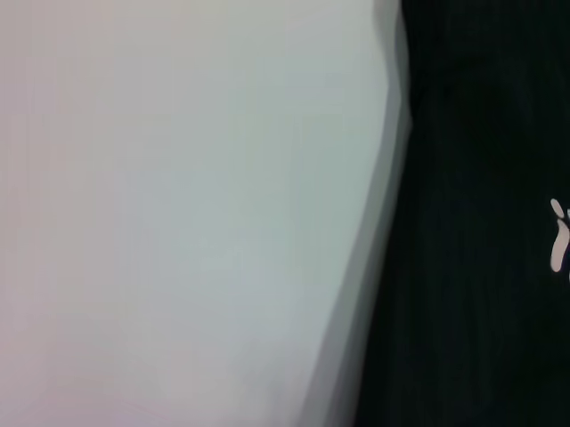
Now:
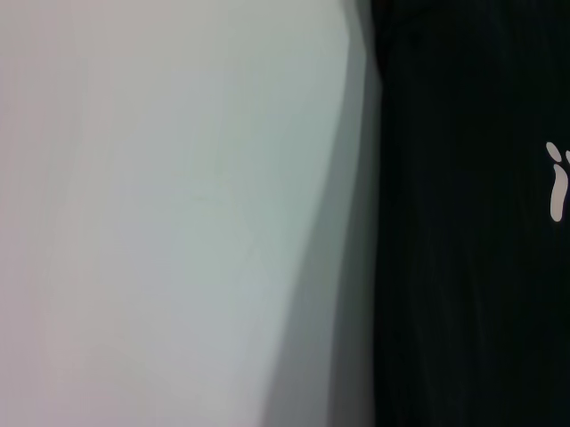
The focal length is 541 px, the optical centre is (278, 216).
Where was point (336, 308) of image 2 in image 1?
[358, 322]
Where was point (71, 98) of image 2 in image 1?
[157, 107]
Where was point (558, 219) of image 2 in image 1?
[557, 269]
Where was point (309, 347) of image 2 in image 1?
[333, 354]
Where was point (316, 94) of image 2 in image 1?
[355, 130]
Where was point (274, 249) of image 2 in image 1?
[310, 261]
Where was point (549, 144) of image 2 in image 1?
[553, 201]
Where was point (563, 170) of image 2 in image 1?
[565, 225]
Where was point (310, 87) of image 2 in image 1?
[351, 123]
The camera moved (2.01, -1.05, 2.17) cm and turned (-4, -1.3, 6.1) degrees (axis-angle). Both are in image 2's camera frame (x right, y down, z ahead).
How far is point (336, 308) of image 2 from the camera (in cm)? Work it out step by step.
Same point in image 1: (358, 322)
Lens distortion: small
With the camera's turn undone = (358, 322) rotated by (4, 1.3, -6.1) degrees = (378, 274)
Parallax in x = 378 - 336 = 42 px
Pixels from centre = 378 - 278 = 100 px
Depth = (focal length · move right - pixels from centre · move ahead) / parallax = (541 · 2.01 - 100 · 2.17) / 42 = (1087.41 - 217) / 42 = 870.41 / 42 = 20.7 cm
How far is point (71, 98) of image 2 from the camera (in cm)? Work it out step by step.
Same point in image 1: (157, 107)
Lens distortion: small
With the camera's turn undone = (157, 107) rotated by (4, 1.3, -6.1) degrees = (155, 81)
Parallax in x = 155 - 71 = 84 px
Pixels from centre = 155 - 278 = -123 px
Depth = (focal length · move right - pixels from centre · move ahead) / parallax = (541 · 2.01 - (-123) · 2.17) / 84 = (1087.41 - (-266.91)) / 84 = 1354.32 / 84 = 16.1 cm
